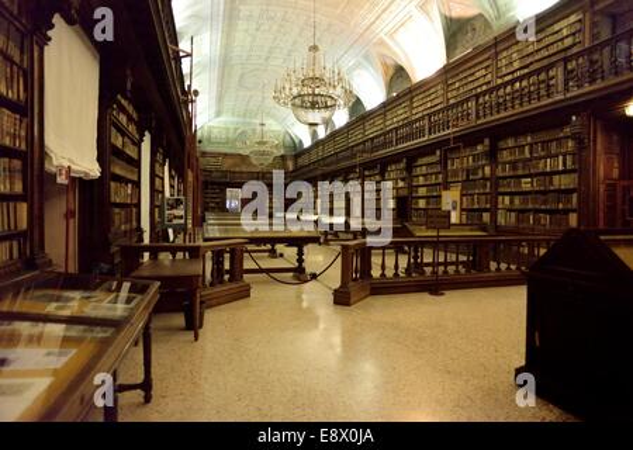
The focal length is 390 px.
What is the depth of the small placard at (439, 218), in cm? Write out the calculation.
Edges: (425, 219), (450, 219)
Real size: about 34.6 cm
Apparent size = 450 - 425 = 25 px
Distance = focal length * real size / apparent size = 390 * 34.6 / 25 = 539.8 cm
